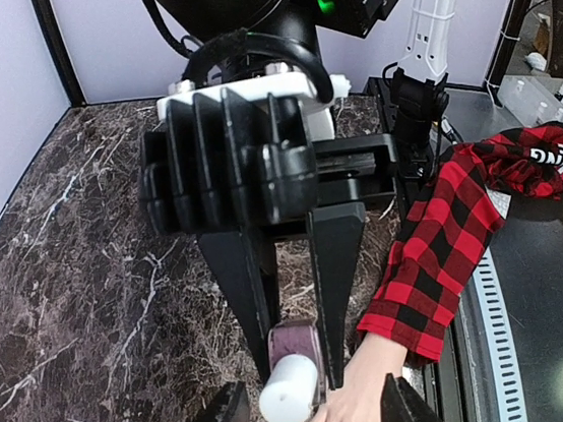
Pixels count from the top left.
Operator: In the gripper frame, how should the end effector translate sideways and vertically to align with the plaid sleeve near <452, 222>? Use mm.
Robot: 190 mm right, 106 mm down
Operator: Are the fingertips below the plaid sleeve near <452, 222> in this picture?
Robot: yes
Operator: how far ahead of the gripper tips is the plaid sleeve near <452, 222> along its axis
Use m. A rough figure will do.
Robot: 0.34 m
